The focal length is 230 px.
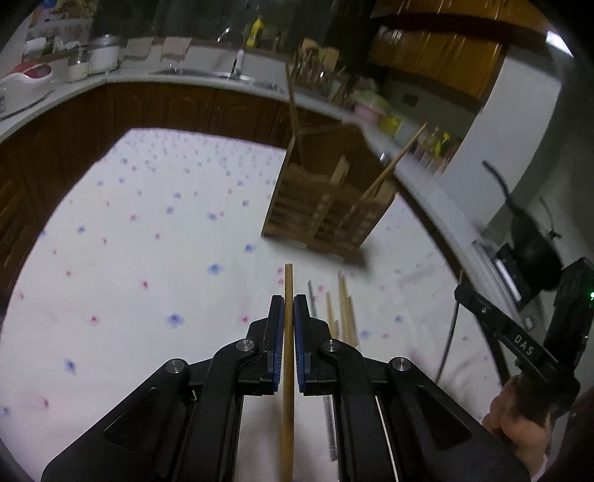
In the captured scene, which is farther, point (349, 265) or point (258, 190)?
point (258, 190)

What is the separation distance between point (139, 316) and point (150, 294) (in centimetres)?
2.8

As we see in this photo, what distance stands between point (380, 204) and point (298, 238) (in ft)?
0.40

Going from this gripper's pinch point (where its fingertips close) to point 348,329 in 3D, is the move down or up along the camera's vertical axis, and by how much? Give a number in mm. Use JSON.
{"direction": "down", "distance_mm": 71}

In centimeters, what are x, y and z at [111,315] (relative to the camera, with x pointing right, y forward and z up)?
(-17.6, 17.4, -7.3)

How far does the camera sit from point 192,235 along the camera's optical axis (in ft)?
0.94

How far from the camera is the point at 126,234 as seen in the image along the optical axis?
9.65 inches

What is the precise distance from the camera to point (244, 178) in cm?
42.1

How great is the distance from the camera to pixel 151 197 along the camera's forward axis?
304 millimetres

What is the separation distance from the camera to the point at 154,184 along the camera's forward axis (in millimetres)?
328

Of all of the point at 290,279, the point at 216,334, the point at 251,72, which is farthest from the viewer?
the point at 251,72

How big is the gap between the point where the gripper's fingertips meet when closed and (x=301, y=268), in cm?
18.0

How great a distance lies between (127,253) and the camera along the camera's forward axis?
22.9 cm

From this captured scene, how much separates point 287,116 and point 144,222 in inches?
44.14

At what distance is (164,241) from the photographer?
0.26 meters

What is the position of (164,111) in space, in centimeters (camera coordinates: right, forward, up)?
(-67.5, 98.5, 73.5)

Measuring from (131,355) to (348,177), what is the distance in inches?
13.54

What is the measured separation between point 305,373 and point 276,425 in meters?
0.16

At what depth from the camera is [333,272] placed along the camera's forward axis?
1.067 feet

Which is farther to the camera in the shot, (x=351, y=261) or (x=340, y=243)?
(x=351, y=261)

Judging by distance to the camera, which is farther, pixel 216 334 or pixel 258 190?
pixel 258 190

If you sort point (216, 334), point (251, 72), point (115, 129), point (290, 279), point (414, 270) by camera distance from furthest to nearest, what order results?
point (251, 72), point (115, 129), point (414, 270), point (216, 334), point (290, 279)

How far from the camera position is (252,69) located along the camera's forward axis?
1.28 meters

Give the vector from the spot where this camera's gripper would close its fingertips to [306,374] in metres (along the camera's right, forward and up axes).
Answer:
(0.007, -0.066, -0.007)

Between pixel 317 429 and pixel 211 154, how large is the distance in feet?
1.67

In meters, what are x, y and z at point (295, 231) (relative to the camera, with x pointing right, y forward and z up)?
(0.013, 0.318, 0.017)

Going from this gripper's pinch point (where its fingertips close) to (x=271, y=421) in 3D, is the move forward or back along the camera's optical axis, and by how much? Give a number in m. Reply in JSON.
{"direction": "forward", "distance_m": 0.033}
